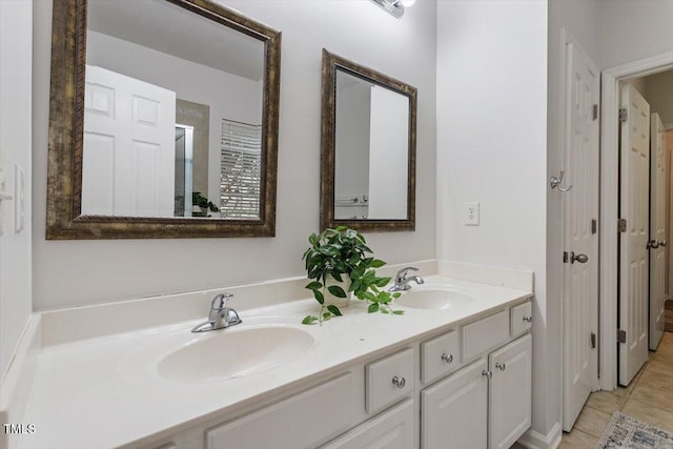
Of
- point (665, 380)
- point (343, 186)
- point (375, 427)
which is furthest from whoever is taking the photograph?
point (665, 380)

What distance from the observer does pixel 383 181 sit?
169 cm

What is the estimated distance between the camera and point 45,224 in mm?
871

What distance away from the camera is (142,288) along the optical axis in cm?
101

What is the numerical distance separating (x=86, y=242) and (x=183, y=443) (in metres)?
0.63

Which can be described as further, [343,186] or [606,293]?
[606,293]

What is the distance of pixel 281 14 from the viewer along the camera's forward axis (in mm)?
1300

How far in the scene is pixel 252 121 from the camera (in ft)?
4.06

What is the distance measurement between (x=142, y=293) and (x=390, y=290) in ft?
3.24

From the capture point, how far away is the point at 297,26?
4.42ft

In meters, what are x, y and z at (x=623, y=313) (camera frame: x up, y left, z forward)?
(-0.56, -1.80, 2.14)

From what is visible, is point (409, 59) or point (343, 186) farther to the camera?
point (409, 59)

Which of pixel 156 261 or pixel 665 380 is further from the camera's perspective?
pixel 665 380

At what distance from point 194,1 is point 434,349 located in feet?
4.40

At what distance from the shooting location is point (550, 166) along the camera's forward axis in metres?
1.54

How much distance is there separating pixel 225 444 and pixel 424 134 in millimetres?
1699

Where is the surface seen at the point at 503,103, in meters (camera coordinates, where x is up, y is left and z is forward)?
(0.59, -0.81, 1.66)

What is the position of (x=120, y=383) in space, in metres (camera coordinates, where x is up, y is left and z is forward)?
(-0.32, 0.44, 0.69)

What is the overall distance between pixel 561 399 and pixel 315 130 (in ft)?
5.66

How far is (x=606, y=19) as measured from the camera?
2.11m

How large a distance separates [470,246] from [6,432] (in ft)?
5.84

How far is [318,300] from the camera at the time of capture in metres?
1.19

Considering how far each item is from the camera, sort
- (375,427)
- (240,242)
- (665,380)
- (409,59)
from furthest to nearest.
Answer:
(665,380)
(409,59)
(240,242)
(375,427)
